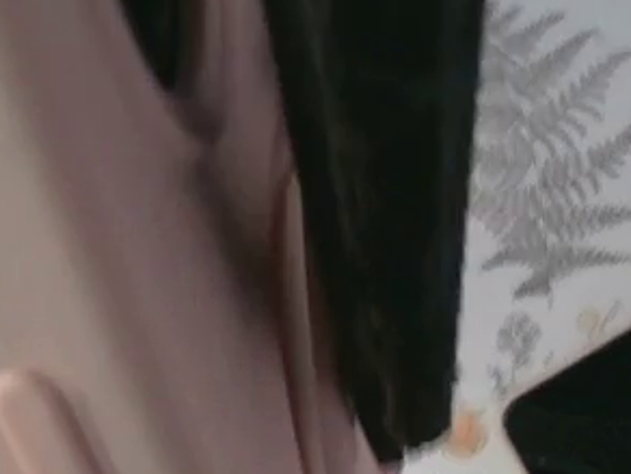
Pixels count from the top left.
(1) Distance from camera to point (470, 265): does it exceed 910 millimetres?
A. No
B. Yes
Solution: A.
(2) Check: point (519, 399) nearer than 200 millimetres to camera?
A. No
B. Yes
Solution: A.
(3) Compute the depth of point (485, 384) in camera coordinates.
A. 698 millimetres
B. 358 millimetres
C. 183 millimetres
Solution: B.
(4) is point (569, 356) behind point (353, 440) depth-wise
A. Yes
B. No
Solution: A.
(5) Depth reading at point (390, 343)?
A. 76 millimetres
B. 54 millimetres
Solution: B.
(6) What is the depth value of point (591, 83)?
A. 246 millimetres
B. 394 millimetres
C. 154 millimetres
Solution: B.
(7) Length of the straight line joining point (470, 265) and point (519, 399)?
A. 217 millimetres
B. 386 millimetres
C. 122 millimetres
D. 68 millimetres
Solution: D.
